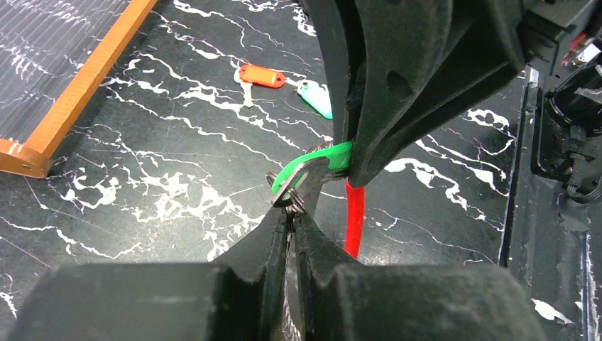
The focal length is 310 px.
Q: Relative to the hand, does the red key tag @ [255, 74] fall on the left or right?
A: Left
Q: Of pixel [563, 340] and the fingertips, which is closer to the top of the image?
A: The fingertips
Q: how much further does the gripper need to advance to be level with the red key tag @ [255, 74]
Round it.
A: Around 20 centimeters
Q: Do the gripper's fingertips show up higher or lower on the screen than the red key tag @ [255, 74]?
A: Lower
